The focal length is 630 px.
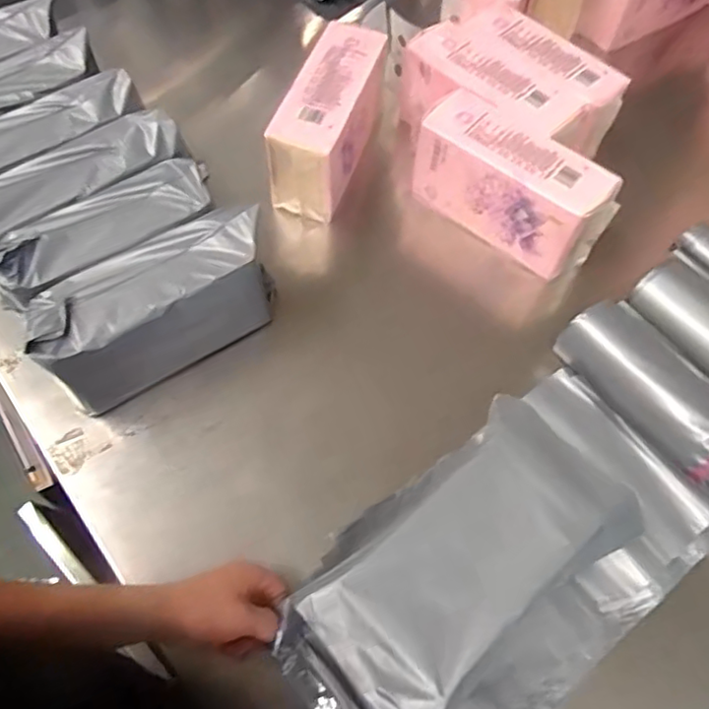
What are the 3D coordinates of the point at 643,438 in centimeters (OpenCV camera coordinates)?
(32.8, 9.5, 71.3)

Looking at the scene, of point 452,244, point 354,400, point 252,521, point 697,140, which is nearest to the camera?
point 252,521

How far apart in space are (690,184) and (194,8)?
1.00 metres

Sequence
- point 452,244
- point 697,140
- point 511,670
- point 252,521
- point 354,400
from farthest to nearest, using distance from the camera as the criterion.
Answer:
point 697,140 > point 452,244 > point 354,400 > point 252,521 > point 511,670

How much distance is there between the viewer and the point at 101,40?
120.9cm

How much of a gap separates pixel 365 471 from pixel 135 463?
0.26 m

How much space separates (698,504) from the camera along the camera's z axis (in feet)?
2.23

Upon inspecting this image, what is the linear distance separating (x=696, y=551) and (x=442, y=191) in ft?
1.75

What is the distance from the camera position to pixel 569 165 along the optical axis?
30.22 inches

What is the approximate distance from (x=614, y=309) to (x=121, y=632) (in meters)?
0.62

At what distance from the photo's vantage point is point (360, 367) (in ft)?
2.57

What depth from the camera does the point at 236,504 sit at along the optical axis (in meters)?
0.70

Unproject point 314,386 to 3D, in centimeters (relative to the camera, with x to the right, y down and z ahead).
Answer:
(-4.9, 3.9, 77.4)

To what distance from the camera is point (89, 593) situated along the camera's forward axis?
52.2 centimetres

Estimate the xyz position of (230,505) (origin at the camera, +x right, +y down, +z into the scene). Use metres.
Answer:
(-0.137, 0.167, 0.700)

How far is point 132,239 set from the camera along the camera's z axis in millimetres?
682

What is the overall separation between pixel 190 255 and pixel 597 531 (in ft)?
1.62

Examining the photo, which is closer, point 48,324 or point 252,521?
point 48,324

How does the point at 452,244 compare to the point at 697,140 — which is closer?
the point at 452,244

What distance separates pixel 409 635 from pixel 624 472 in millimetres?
314

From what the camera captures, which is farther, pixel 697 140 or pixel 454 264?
pixel 697 140

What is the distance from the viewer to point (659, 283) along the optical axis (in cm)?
75.7

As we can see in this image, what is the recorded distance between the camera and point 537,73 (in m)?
0.84
